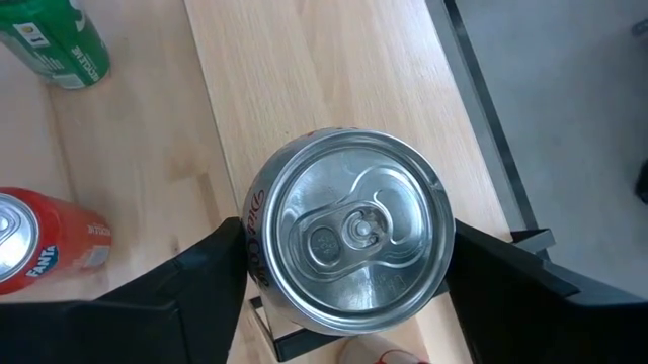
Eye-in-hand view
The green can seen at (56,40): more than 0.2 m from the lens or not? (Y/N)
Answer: Y.
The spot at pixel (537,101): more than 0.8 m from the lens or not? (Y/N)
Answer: Y.
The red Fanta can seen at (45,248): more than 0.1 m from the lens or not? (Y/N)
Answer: Y.
